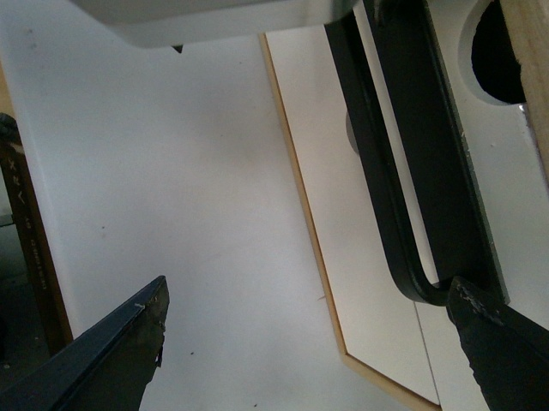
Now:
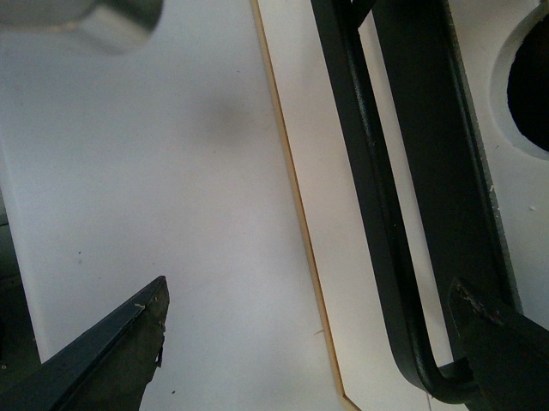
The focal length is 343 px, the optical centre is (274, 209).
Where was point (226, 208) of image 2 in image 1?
[234, 186]
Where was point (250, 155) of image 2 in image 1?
[253, 138]
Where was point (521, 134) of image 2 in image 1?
[483, 89]
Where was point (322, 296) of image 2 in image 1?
[323, 264]
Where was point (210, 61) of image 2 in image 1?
[215, 53]
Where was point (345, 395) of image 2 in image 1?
[347, 352]
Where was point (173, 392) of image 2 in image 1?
[192, 353]
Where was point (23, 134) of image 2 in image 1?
[49, 120]
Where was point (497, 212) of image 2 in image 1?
[467, 153]
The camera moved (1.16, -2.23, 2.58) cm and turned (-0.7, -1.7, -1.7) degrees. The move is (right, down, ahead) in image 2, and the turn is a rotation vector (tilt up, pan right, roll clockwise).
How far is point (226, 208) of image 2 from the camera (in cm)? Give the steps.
In image 1: (234, 186)
Lens distortion: small
Corrected for the turn = (234, 186) rotated by (0.7, 1.7, 1.7) degrees = (245, 181)
Parallax in y = 181 − 208 = -27 px
Pixels from centre = 181 − 209 = -28 px
Depth = (focal length × move down − pixels from centre × move ahead) ÷ parallax = (343 × (-2.23) − (-28) × 2.58) ÷ (-27) = (-764.89 − (-72.24)) ÷ (-27) = -692.65 ÷ (-27) = 25.7 cm
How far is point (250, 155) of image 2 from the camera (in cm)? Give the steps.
In image 1: (253, 138)
Lens distortion: small
Corrected for the turn = (253, 138) rotated by (0.7, 1.7, 1.7) degrees = (265, 133)
Parallax in y = 133 − 155 = -22 px
Pixels from centre = 133 − 209 = -76 px
Depth = (focal length × move down − pixels from centre × move ahead) ÷ parallax = (343 × (-2.23) − (-76) × 2.58) ÷ (-22) = (-764.89 − (-196.08)) ÷ (-22) = -568.81 ÷ (-22) = 25.9 cm
